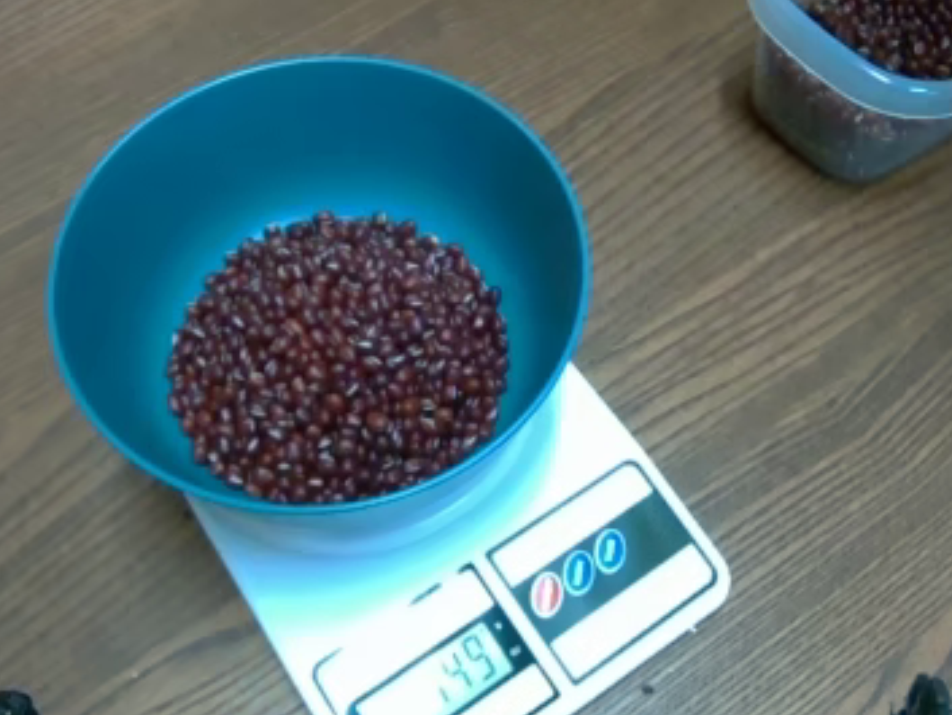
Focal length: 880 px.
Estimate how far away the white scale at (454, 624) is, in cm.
31.7
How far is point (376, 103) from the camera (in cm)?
31.3
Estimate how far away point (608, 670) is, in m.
0.307
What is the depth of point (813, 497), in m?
0.350
